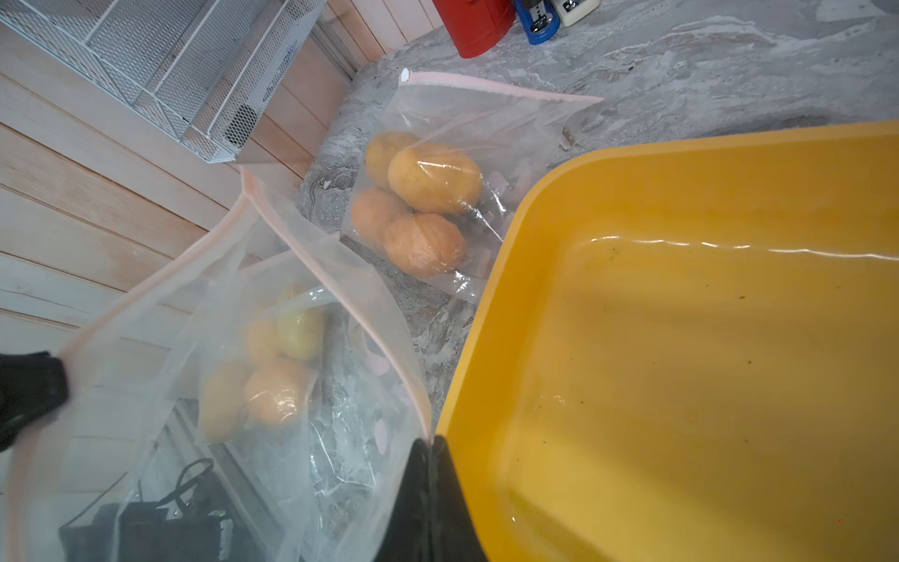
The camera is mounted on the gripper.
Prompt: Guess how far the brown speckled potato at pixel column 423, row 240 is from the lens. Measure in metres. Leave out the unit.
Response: 0.295

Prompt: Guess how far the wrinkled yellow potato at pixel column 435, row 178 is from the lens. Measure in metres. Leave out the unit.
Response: 0.294

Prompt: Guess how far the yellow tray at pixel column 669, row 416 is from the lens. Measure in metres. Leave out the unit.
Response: 0.184

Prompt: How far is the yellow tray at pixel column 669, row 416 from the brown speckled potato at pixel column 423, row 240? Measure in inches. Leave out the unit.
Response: 8.5

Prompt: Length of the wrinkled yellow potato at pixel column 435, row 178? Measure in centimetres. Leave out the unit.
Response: 9.2

